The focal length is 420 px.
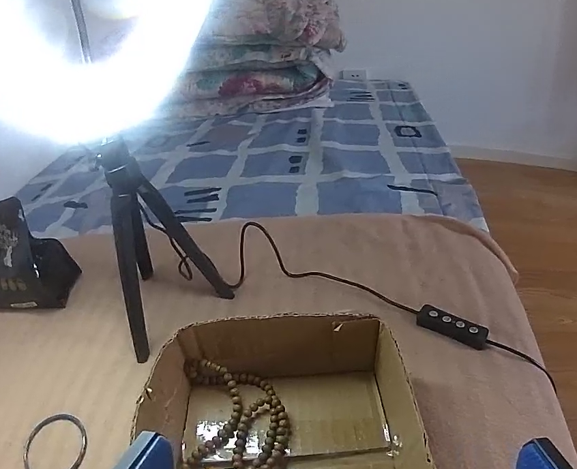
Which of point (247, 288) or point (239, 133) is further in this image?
point (239, 133)

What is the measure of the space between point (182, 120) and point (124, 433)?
37.26 inches

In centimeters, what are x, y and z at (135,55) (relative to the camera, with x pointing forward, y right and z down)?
(26.4, -10.9, -13.0)

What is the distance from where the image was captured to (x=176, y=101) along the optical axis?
3.586ft

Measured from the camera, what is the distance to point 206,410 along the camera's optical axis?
1.001 feet

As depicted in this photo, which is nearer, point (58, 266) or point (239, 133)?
point (58, 266)

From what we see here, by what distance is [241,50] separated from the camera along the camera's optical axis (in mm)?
1004

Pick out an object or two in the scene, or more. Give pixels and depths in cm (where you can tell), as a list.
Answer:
- dark bangle (56, 448)
- long brown bead necklace (242, 454)
- black tripod (133, 249): 36.7 cm
- shallow cardboard box (426, 433)

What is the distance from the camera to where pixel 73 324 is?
426 millimetres

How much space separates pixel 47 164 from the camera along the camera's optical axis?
1.033 meters

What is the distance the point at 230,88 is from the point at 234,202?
1.783 feet

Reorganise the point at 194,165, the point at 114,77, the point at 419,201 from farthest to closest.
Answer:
the point at 194,165 → the point at 419,201 → the point at 114,77

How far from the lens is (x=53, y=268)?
1.472 feet

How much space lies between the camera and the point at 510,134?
1.490 m

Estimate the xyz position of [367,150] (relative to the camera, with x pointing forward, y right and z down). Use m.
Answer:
(0.814, 0.153, -0.169)

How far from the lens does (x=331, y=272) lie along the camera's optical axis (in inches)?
17.96

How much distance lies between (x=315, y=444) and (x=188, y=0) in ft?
1.036

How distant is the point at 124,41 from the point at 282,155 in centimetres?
56.1
